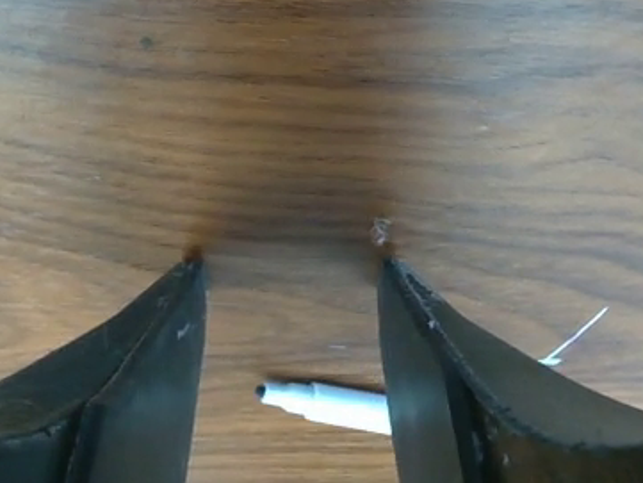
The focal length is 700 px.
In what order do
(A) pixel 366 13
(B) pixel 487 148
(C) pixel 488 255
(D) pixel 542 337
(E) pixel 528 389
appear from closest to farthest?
(E) pixel 528 389 < (A) pixel 366 13 < (B) pixel 487 148 < (C) pixel 488 255 < (D) pixel 542 337

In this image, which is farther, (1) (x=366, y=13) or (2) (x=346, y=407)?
(2) (x=346, y=407)

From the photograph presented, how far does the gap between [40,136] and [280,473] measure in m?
0.133

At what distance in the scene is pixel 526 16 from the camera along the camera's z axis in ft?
0.368

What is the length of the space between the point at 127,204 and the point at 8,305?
0.044 m

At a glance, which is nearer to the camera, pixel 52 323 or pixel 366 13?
pixel 366 13

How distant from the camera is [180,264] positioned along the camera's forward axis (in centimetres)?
13.8

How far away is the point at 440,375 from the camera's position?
87 mm

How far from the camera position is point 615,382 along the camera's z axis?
189 mm

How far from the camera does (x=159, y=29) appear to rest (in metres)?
0.110

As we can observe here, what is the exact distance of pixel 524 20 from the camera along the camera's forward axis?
11.3 centimetres

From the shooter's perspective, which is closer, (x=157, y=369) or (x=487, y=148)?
(x=157, y=369)

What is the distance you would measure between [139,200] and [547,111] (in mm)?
78

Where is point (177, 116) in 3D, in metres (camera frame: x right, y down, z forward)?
(-0.026, -0.022, 0.122)

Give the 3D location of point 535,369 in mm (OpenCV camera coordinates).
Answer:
(27, 16, 89)

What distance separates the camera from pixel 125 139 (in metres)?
0.125

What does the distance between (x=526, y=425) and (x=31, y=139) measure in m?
0.099

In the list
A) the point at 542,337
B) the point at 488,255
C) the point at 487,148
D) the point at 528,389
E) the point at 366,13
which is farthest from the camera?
the point at 542,337

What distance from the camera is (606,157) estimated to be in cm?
13.4

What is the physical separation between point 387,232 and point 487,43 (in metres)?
0.046

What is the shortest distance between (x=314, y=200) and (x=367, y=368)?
5.9 cm

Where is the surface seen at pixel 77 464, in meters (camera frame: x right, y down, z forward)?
(-0.021, 0.019, 0.061)

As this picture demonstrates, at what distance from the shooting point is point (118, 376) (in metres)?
0.084
